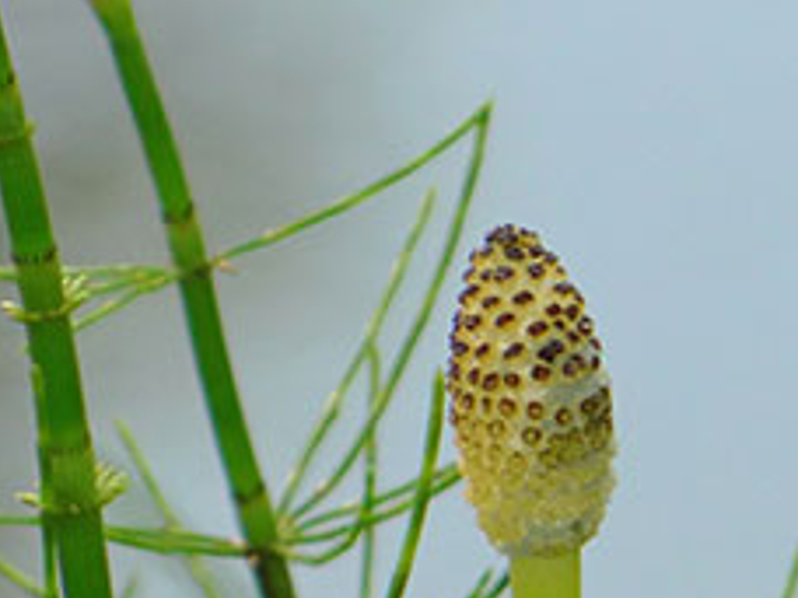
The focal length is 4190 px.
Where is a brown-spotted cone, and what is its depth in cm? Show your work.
Position in the image: (530, 400)
Edge pixels: (509, 229), (547, 554)
Span in pixels = sqrt((547 - 509)**2 + (554 - 229)**2) = 327 px
Real span ~ 1.9 cm
Depth = focal length * real span / span in pixels = 4190 * 1.9 / 327 = 24.3 cm
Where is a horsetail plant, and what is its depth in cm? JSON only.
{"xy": [225, 414], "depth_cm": 31.6}
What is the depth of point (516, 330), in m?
0.241
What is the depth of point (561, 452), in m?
0.243
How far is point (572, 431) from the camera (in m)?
0.243
